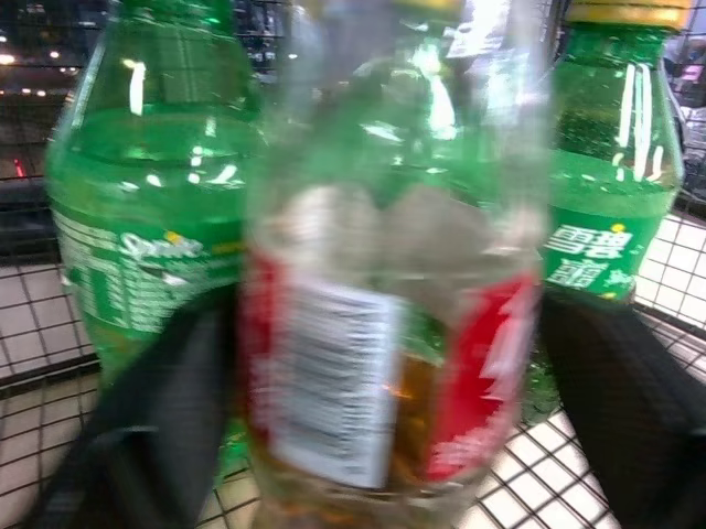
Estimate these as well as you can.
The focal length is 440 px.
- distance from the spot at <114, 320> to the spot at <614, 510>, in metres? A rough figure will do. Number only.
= 0.11
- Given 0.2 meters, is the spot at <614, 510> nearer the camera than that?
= Yes.
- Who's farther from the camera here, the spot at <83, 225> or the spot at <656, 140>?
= spot at <656, 140>
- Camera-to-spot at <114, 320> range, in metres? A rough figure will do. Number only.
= 0.10
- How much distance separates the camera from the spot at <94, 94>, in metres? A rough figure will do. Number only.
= 0.10
